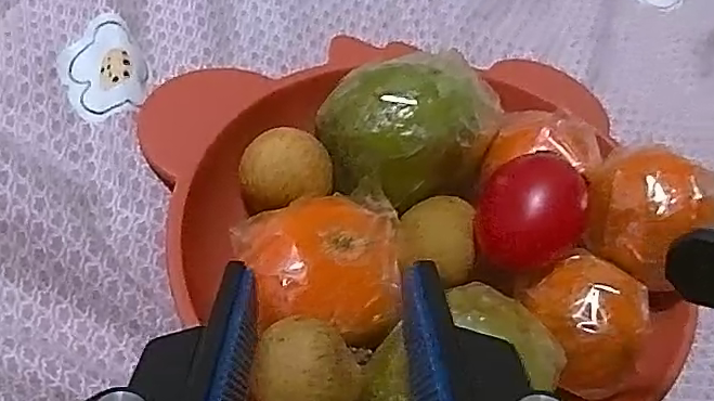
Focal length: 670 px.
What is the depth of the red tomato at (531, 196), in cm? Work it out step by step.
True span ≈ 3.0 cm
Endpoints: (531, 154), (531, 273)
Apparent span = 273 − 154 = 119 px
Depth = focal length × true span / apparent span = 670 × 3.0 / 119 = 16.9 cm
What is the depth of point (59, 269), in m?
0.143
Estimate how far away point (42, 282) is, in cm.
14.2
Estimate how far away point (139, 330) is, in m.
0.143
